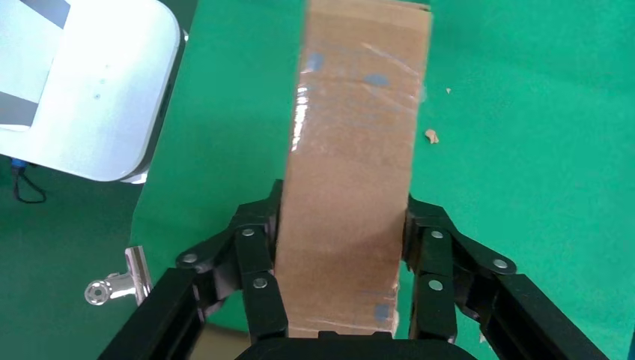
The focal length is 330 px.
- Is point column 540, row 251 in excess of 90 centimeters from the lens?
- No
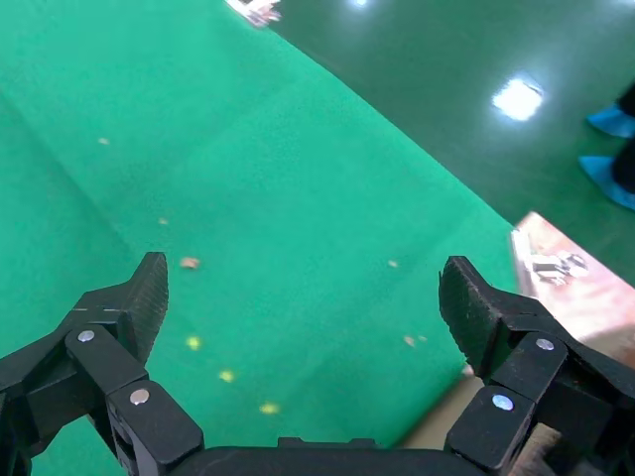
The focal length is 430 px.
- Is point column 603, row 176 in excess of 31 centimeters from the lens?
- Yes
